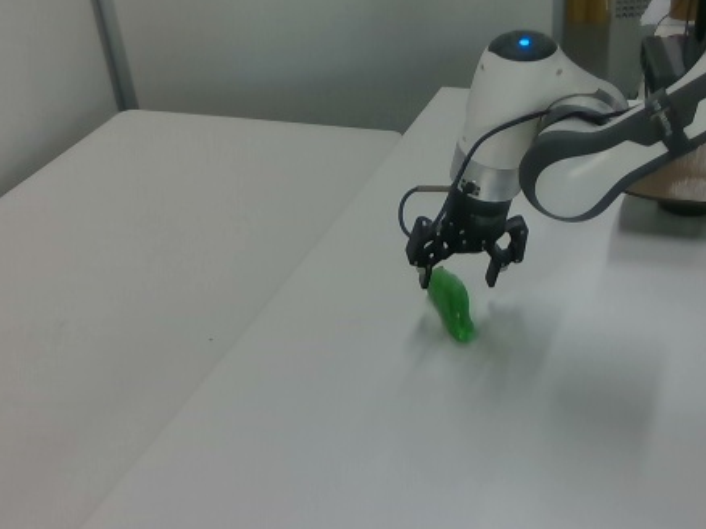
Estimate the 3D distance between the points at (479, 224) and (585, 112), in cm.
20.3
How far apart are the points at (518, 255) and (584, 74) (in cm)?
27.1
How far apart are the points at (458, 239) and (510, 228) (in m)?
0.070
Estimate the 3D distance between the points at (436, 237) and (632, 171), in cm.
32.1
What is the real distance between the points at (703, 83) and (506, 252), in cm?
39.5
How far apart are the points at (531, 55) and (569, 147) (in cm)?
11.6
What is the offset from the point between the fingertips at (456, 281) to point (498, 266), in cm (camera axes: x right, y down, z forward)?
5.3, -1.7, -2.1
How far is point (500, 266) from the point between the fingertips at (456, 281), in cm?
6.1
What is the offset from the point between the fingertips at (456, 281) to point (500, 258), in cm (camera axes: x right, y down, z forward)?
5.3, -2.6, -3.4
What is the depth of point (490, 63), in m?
1.032
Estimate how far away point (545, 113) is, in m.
1.063
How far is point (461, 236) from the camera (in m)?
1.209
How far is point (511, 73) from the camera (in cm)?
102.0
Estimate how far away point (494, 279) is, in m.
1.285
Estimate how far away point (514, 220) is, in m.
1.231
